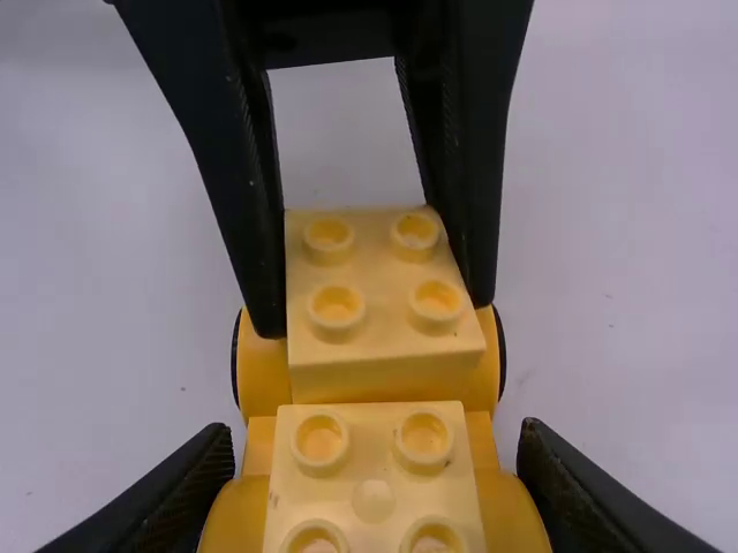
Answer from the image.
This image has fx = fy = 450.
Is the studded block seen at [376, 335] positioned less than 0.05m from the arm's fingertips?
Yep
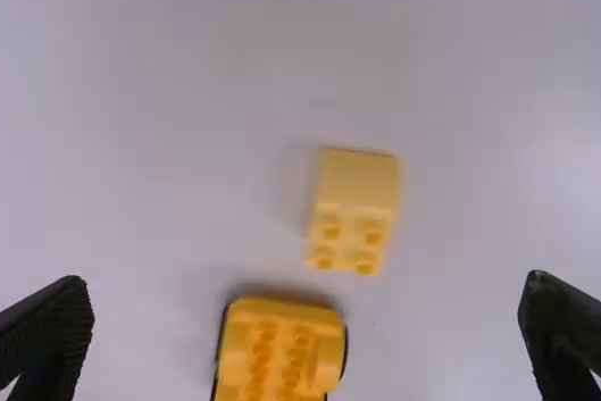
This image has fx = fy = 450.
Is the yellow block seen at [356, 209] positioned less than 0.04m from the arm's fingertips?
Nope
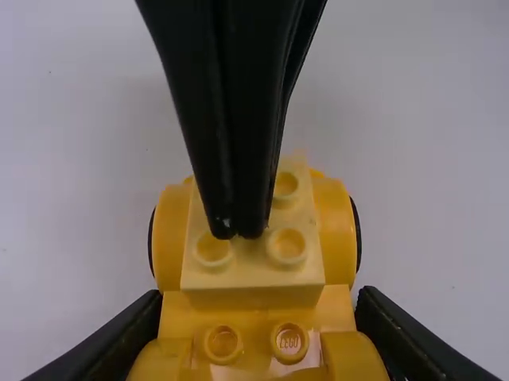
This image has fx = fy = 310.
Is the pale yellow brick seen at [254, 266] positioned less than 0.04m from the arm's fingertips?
Yep
